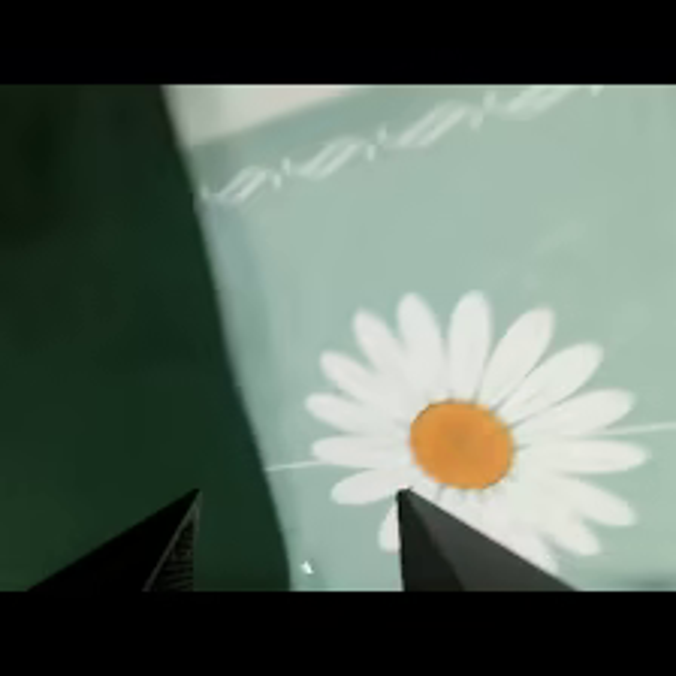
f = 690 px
Between point column 641, row 517 and point column 589, row 170, which is further from where the shot was taken?
Answer:
point column 641, row 517
Need the closer of point column 188, row 288 and point column 430, row 143 to the camera.
Answer:
point column 430, row 143
What's the distance to point column 544, row 116 from the camera position (millimeters)? Number only.
Answer:
207
